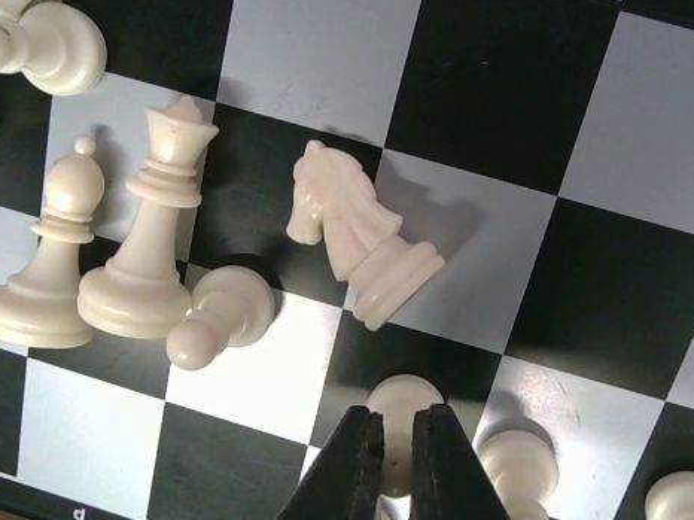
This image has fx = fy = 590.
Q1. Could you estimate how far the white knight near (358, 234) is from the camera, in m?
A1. Approximately 0.096 m.

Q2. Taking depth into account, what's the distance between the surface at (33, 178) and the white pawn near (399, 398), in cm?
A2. Approximately 8.3 cm.

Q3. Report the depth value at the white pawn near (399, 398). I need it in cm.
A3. Approximately 10.9 cm.

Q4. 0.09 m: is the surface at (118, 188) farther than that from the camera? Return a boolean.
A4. True

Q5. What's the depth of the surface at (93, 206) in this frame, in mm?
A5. Approximately 111 mm.

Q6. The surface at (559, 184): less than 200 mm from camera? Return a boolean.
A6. True

